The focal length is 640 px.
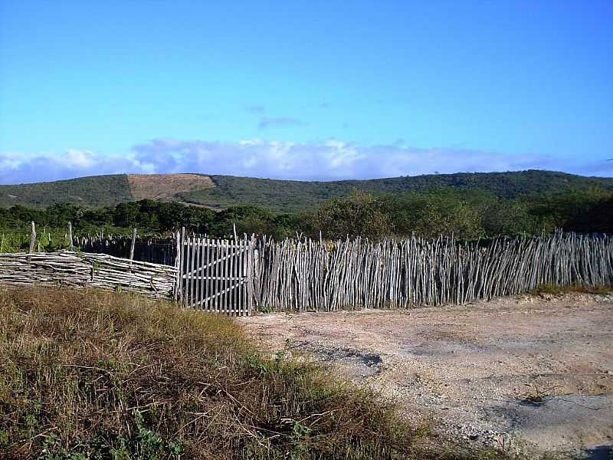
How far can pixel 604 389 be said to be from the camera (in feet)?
22.7

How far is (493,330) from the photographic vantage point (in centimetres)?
1070

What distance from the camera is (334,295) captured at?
1298cm

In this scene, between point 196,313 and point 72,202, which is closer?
point 196,313

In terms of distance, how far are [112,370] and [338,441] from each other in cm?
217

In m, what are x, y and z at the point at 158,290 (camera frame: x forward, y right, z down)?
(10.97, -2.54, 1.05)

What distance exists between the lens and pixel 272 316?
12.0 m

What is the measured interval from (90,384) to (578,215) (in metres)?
25.1

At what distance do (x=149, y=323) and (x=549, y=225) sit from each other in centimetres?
2501

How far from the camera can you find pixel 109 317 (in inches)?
295

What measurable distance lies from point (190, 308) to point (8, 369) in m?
4.47

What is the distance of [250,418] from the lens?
5.15 m

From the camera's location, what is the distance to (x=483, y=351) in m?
8.91

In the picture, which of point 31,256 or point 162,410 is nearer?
point 162,410

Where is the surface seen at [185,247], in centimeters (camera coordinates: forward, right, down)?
(1157, -219, 31)

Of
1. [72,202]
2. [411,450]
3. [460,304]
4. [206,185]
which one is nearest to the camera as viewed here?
[411,450]

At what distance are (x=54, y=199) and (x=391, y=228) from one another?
125 ft

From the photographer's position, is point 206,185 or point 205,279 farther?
point 206,185

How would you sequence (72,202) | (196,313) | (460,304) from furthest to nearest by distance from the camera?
(72,202), (460,304), (196,313)

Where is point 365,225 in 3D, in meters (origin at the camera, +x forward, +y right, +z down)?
(21.22, 1.95, -0.17)

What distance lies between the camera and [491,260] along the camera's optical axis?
47.4 ft

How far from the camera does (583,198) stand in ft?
103

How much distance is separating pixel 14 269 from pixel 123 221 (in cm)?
2281
